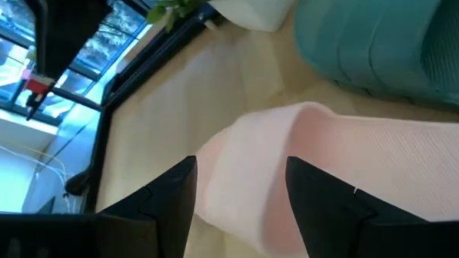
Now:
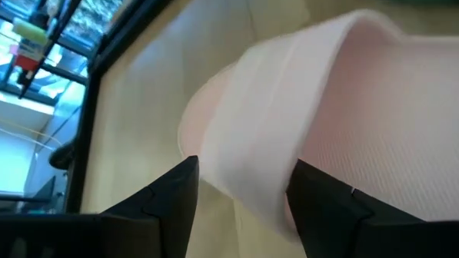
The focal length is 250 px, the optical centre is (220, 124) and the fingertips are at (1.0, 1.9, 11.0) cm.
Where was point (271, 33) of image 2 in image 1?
[256, 96]
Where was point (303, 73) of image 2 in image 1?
[268, 144]
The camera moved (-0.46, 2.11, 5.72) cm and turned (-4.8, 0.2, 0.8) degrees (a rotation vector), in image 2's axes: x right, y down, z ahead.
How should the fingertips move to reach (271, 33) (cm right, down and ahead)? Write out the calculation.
Match in image 1: (256, 96)
Lens distortion: small
Corrected for the turn = (256, 96) rotated by (4.8, -0.2, -0.8) degrees = (255, 74)
Disparity in y = 74 − 33 = 41 px
Pixels from centre = 74 − 124 = -50 px
Depth = (focal length × move down − pixels from centre × move ahead) / disparity = (250 × 2.11 − (-50) × 5.72) / 41 = (527.5 − (-286)) / 41 = 813.5 / 41 = 19.8 cm
Right of the camera = (x − centre x) × depth / focal length = (271 − 220) × 19.8 / 250 = 4.0 cm
Down from the camera = (y − centre y) × depth / focal length = (33 − 124) × 19.8 / 250 = -7.2 cm
From the fingertips = (right, down, depth) − fingertips = (4.0, -7.2, 19.8) − (1.0, 1.9, 11.0) = (3.0, -9.1, 8.8) cm
Would closing now pinch that exact spot? no
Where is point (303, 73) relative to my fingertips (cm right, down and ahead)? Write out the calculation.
Match in image 1: (268, 144)
Lens distortion: small
Corrected for the turn = (268, 144) rotated by (4.8, -0.2, -0.8) degrees = (267, 122)
Disparity in y = 122 − 73 = 49 px
Pixels from centre = 122 − 124 = -2 px
Depth = (focal length × move down − pixels from centre × move ahead) / disparity = (250 × 2.11 − (-2) × 5.72) / 49 = (527.5 − (-11.44)) / 49 = 538.94 / 49 = 11.0 cm
Right of the camera = (x − centre x) × depth / focal length = (303 − 220) × 11.0 / 250 = 3.7 cm
Down from the camera = (y − centre y) × depth / focal length = (73 − 124) × 11.0 / 250 = -2.2 cm
From the fingertips = (right, down, depth) − fingertips = (3.7, -2.2, 11.0) − (1.0, 1.9, 11.0) = (2.7, -4.1, 0.0) cm
Would closing now pinch that exact spot? no
